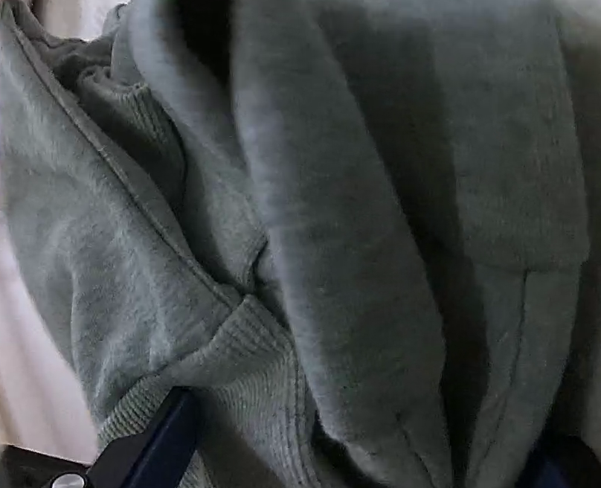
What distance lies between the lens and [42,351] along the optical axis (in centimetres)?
213.6

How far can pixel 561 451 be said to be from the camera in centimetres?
8.5

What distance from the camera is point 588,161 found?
71mm

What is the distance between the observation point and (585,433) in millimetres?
91

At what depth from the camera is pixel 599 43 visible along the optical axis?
2.39 inches

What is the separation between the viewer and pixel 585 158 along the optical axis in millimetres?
72

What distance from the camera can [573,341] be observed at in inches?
3.45

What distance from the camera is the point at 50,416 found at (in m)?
1.893

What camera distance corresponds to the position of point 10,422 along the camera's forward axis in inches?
71.10
